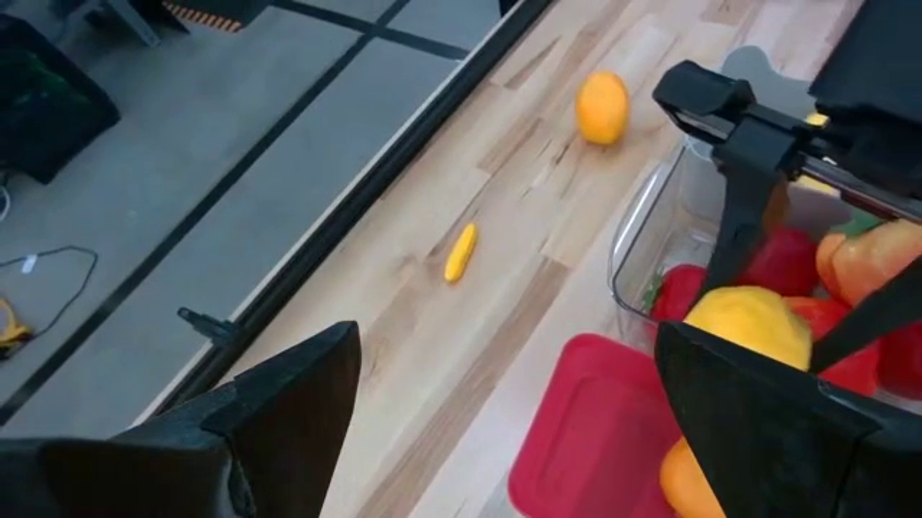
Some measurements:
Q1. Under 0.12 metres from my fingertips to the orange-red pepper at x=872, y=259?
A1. no

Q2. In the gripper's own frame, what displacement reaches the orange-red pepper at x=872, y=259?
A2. 0.225 metres right / 0.034 metres down / 0.157 metres forward

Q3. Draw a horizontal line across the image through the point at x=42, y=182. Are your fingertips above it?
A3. no

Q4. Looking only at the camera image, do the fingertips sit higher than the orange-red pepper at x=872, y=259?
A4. no

